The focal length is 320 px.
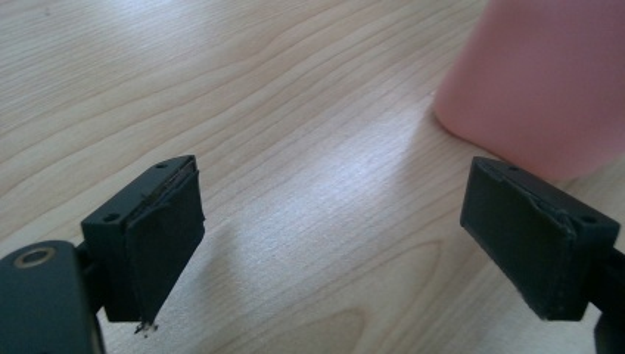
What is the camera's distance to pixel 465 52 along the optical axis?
11.1cm

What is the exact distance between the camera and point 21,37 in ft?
0.518

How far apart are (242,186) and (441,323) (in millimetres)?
87

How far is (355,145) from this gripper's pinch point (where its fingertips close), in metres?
0.035

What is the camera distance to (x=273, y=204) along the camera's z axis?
12.4cm

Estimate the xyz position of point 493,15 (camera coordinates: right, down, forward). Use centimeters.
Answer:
(5.4, -4.8, 9.5)

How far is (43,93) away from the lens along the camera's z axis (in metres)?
0.143

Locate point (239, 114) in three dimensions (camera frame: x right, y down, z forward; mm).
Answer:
(-33, -28, 143)

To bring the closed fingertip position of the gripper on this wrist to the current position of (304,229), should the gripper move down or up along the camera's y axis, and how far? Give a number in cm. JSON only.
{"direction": "down", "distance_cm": 2.4}

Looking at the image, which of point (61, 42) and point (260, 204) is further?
point (61, 42)

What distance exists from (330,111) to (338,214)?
5.0 centimetres

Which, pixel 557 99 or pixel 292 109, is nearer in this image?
pixel 557 99

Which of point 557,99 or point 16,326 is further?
point 557,99

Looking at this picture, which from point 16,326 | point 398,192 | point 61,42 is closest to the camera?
point 16,326

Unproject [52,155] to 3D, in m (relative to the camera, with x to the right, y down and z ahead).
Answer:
(-0.106, -0.009, 0.129)

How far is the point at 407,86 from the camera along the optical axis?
155 mm

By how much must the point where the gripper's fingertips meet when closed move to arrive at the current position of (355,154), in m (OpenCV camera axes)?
(0.014, -0.005, 0.028)

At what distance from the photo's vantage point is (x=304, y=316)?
0.107 metres

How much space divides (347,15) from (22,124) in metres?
0.163

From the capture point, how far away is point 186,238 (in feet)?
0.288

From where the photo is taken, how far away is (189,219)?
89 mm

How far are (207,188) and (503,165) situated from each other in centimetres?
10.2

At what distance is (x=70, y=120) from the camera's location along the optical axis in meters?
0.137

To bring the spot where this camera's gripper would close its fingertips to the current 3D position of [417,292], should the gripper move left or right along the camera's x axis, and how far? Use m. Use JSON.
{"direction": "right", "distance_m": 0.032}

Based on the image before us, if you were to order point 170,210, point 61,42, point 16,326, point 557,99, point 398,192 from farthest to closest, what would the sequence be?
1. point 61,42
2. point 398,192
3. point 557,99
4. point 170,210
5. point 16,326

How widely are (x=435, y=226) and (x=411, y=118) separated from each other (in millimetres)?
51

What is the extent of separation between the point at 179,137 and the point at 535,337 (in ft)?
0.500
